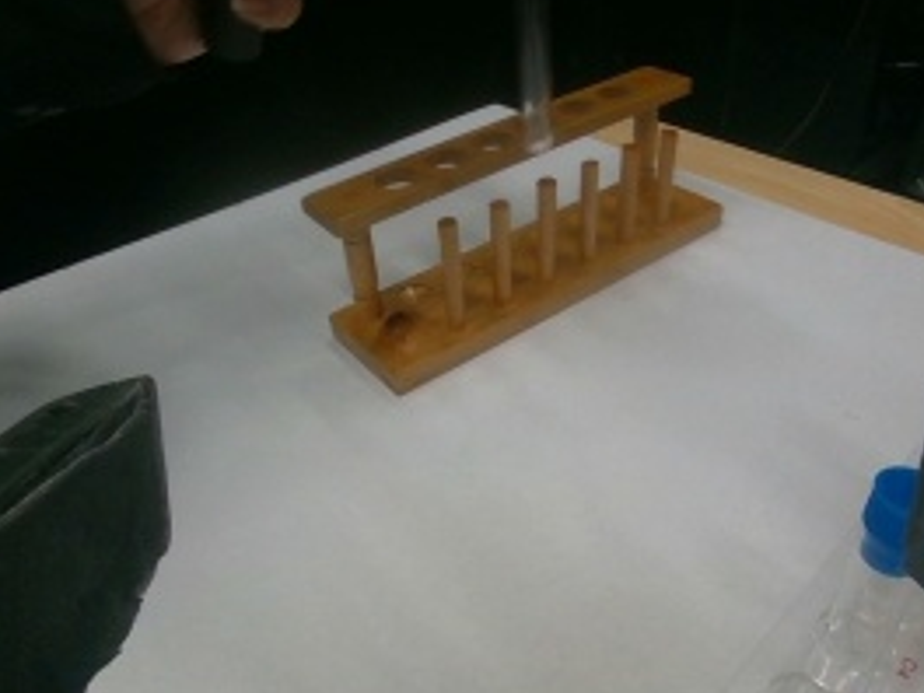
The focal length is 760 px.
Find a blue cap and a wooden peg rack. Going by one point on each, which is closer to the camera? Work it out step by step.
Blue cap: at (883, 516), depth ~ 15.5 cm
Wooden peg rack: at (418, 323), depth ~ 39.3 cm
Comparison: 15.5 < 39.3
Closer: blue cap
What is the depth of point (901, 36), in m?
1.437
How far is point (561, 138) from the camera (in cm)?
40.2
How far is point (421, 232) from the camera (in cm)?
49.9
